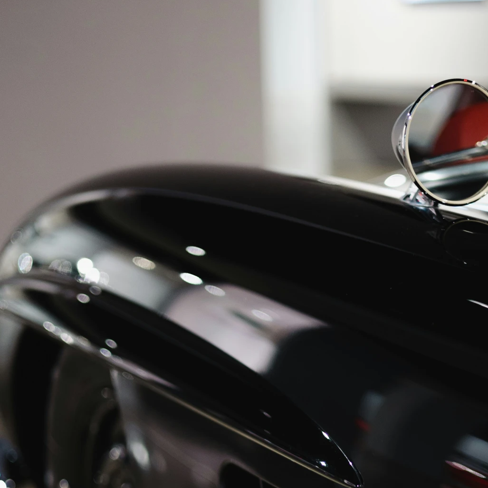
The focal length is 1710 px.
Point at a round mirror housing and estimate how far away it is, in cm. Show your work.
Position in the image: (452, 141)
Endpoints: (451, 204), (454, 81)
Span in pixels = √((454 − 451)² + (204 − 81)²) = 123 px
Real span ≈ 12.6 cm
Depth = focal length × real span / span in pixels = 1710 × 12.6 / 123 = 175.2 cm
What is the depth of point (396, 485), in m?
1.416
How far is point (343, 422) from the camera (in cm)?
147.5
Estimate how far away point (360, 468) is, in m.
1.450
